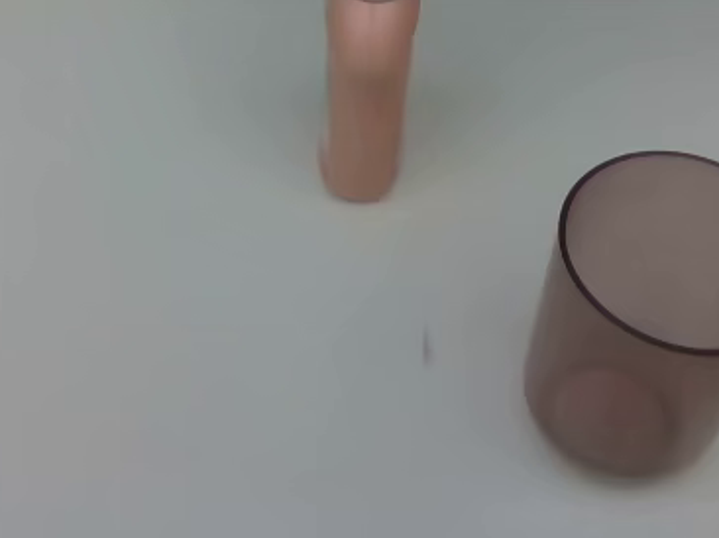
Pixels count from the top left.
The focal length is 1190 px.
**Question:** If this photo were printed mirror-reversed across a two-page spread, which page would the cup at pixel (x=664, y=309) be on, right or left?
1: right
2: left
**Answer:** 2

**Question:** On a centred gripper, which side is a bumper pad against the cup at pixel (x=664, y=309) least needed, right or left?
1: left
2: right
**Answer:** 1

